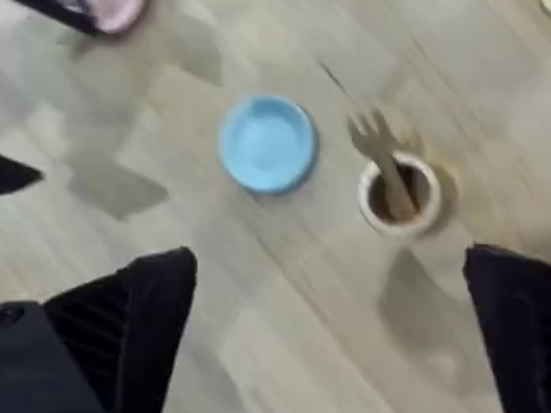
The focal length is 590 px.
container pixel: column 410, row 225
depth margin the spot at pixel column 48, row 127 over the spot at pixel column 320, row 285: 9 centimeters.
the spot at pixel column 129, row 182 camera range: 53 centimeters.
